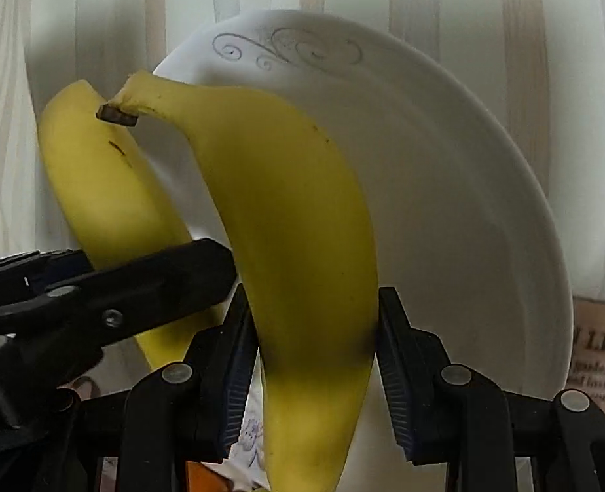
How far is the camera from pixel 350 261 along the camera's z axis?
0.093 m

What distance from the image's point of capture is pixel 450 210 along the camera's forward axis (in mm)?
106

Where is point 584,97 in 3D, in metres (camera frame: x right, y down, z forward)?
(0.076, -0.037, 0.084)

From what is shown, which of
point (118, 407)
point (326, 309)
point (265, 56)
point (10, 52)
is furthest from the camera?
point (10, 52)

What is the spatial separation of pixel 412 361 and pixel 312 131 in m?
0.058

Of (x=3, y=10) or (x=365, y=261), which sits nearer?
(x=365, y=261)

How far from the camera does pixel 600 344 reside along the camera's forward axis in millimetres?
88

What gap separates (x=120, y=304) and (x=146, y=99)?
5.1cm

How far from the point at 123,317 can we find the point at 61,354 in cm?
1.9

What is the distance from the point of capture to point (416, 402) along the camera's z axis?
0.073m

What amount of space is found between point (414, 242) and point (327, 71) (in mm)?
56

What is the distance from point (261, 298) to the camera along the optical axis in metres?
0.094

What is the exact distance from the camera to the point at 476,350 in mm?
113

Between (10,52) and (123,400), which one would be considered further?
(10,52)

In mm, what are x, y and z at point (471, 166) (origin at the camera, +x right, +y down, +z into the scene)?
(43, -20, 96)

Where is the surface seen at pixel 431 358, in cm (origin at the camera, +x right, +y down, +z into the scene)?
(2.8, 2.5, 8.3)

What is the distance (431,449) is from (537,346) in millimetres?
54

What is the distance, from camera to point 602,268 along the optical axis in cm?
8.8

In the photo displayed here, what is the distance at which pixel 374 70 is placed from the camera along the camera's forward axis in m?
0.101

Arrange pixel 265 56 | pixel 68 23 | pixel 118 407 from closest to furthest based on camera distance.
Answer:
pixel 118 407, pixel 265 56, pixel 68 23

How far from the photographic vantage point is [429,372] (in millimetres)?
79

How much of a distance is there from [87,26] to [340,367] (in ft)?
0.639

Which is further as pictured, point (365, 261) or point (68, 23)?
point (68, 23)
